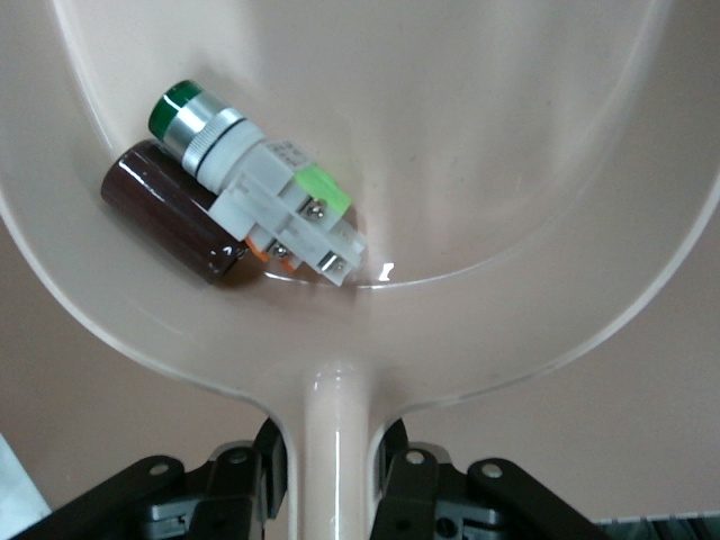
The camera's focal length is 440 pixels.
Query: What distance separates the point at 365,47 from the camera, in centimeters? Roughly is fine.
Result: 14 cm
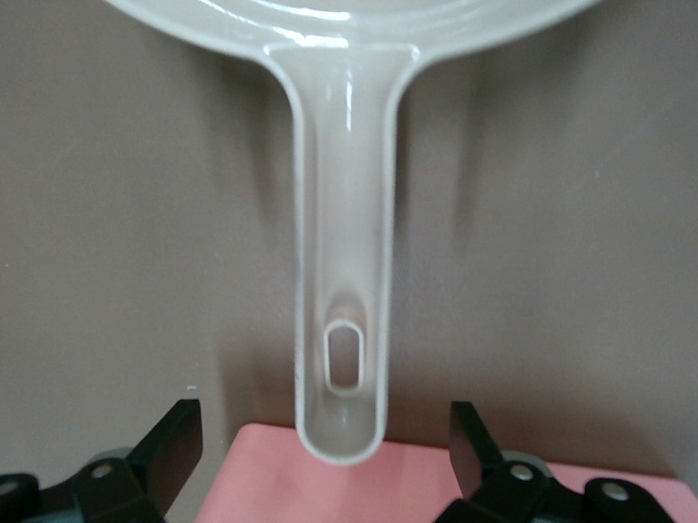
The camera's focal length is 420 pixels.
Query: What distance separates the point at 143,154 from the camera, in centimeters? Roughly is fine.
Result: 20 cm
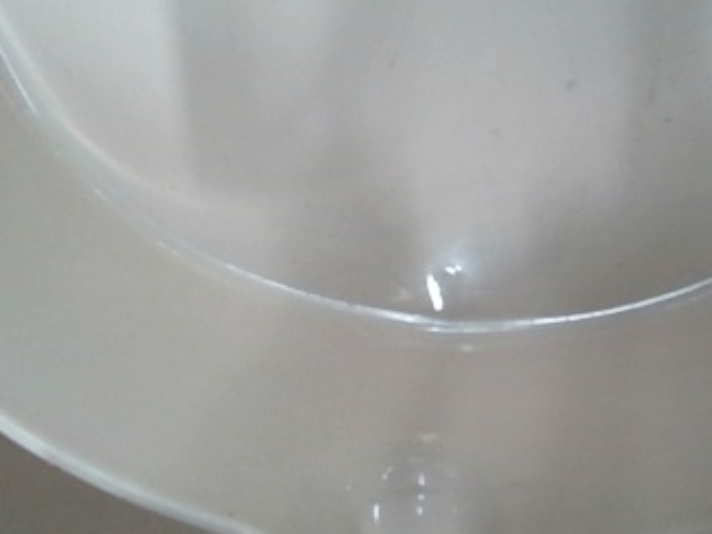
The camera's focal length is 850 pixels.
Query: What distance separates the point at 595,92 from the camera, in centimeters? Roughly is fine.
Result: 16 cm
